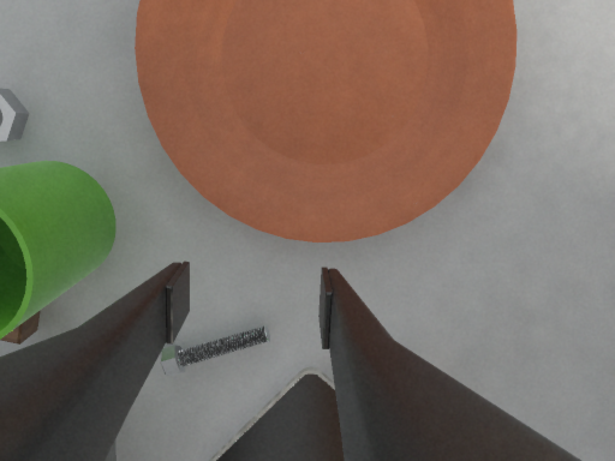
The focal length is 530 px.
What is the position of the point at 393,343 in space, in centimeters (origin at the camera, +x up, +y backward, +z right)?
(-2.2, -10.4, 1.7)

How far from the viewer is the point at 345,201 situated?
1.119ft

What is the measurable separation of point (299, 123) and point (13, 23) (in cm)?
18.9

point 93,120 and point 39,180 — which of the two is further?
point 93,120

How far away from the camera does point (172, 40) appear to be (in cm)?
31.8

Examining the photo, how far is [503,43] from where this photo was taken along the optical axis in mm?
314

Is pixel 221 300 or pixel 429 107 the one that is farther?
pixel 221 300

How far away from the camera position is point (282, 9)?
32.5cm

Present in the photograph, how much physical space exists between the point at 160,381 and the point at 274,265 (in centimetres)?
12.1

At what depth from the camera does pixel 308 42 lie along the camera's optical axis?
12.95 inches

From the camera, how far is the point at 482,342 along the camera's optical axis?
0.38m

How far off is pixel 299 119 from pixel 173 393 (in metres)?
0.22

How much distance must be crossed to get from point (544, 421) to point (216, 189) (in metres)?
0.29

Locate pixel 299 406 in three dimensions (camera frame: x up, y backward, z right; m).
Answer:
(-0.126, -0.377, -0.006)

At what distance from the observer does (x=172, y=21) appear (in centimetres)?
31.5

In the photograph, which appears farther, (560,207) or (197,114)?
(560,207)

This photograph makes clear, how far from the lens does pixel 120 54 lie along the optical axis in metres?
0.33
